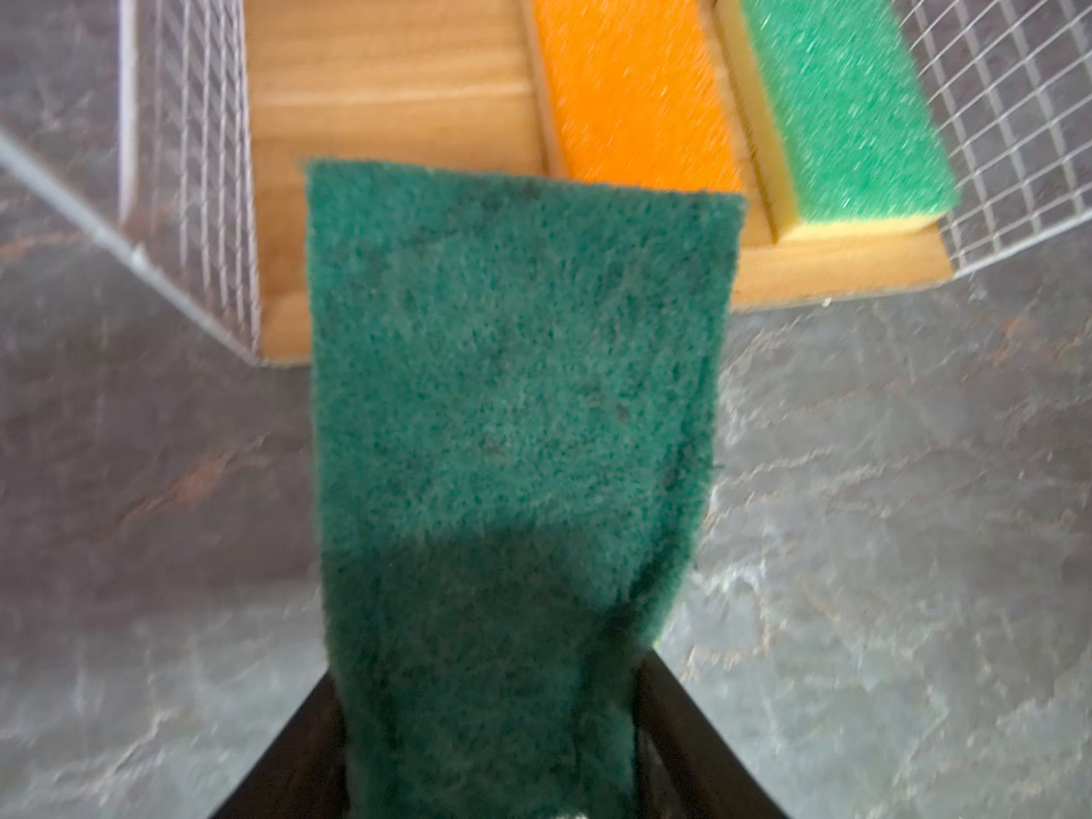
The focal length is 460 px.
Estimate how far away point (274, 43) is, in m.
0.188
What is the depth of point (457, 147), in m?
0.188
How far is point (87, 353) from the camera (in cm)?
17.1
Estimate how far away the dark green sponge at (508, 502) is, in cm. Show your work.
True span ~ 6.4 cm
Edge pixels: (317, 486), (702, 520)
Apparent span = sqrt((702 - 317)**2 + (520 - 486)**2) = 386 px
Depth = focal length * true span / apparent span = 460 * 6.4 / 386 = 7.6 cm
